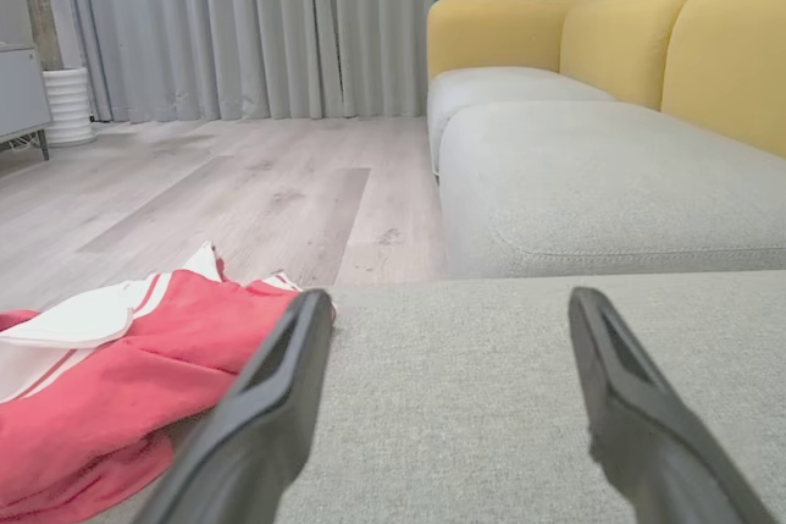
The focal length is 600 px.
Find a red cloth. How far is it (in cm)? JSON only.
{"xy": [66, 450], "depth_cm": 24.3}
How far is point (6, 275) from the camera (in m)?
1.455
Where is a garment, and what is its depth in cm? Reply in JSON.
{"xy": [28, 401], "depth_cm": 25.8}
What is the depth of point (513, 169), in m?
0.921
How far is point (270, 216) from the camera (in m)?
1.852
